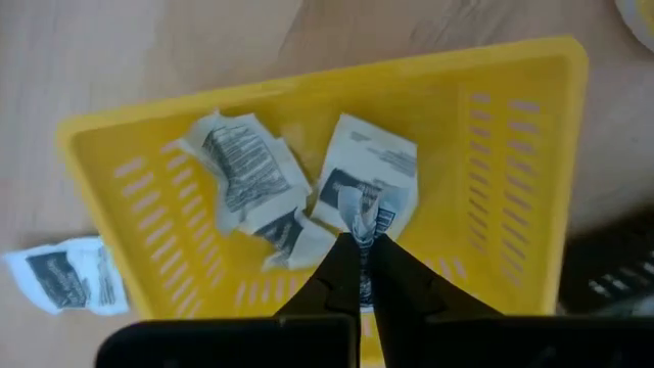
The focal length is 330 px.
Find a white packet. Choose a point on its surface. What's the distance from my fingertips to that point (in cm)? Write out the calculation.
Where the fingertips would meet: at (360, 245), depth ≈ 11.0 cm
White packet: at (369, 165), depth ≈ 14.6 cm
Ahead = object depth − fingertip depth = 14.6 − 11.0 = 3.6 cm
Right of the fingertips ≈ 0.7 cm
Down from the fingertips ≈ -2.9 cm
Total distance = √(ahead² + right² + down²) = √(3.6² + 0.7² + (-2.9)²) = 4.7 cm
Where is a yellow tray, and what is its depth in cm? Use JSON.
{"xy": [484, 102], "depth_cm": 12.9}
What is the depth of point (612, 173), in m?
0.157
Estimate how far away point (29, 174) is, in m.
0.159
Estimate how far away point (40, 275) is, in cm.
17.7
